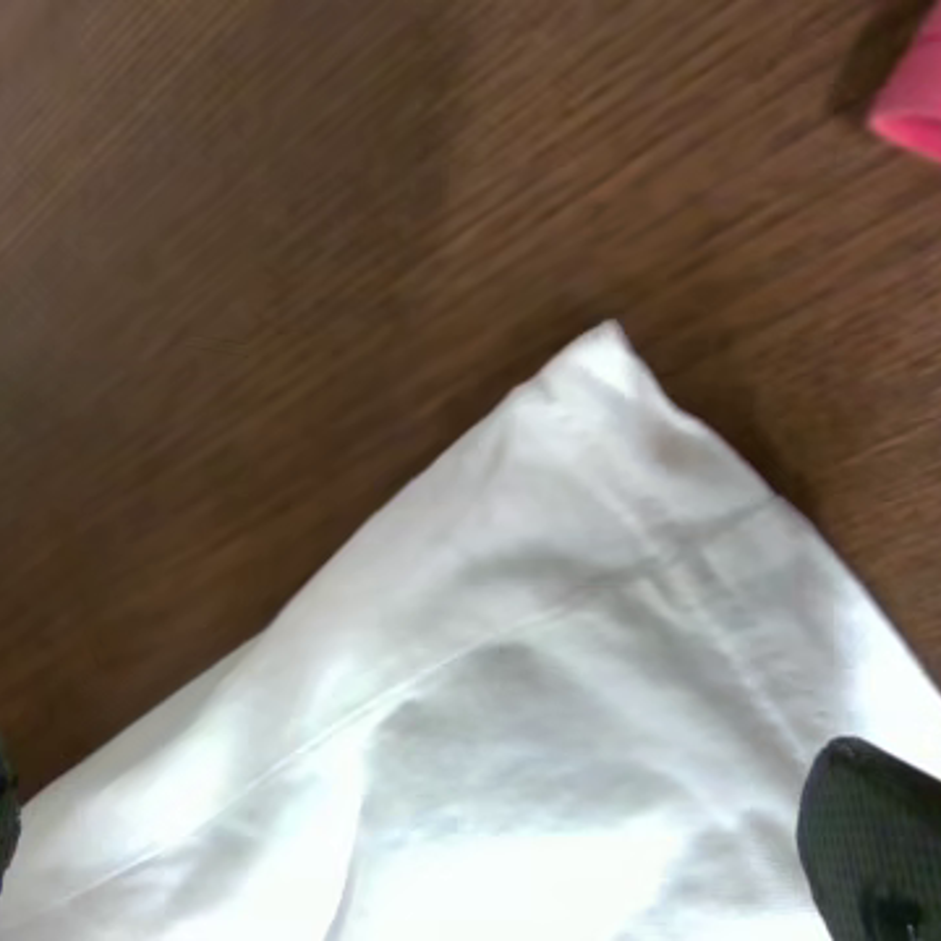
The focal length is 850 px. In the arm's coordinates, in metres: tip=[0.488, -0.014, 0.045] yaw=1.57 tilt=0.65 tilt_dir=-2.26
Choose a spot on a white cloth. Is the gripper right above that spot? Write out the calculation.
White cloth: pixel (487, 756)
Where the gripper would land: (568, 672)
Gap right in the picture ≈ -0.014 m
Gap up in the picture ≈ -0.017 m
Picture right, in the arm's axes = (cos(yaw), sin(yaw)) = (cos(1.57), sin(1.57)) = (0.001, 1.000)
Picture up, in the arm's axes = (-sin(yaw), cos(yaw)) = (-1.000, 0.001)
Move = gap right · picture right + gap up · picture up = -0.014 · (0.001, 1.000) + (-0.017) · (-1.000, 0.001) = (0.017, -0.014) m
New position = tip + move = (0.488, -0.014) + (0.017, -0.014) = (0.505, -0.028) m
Distance to move = √(0.017² + (-0.014)²) = 0.022 m
Lined up (within 0.02 m)? 0.022 ≥ 0.02, so no
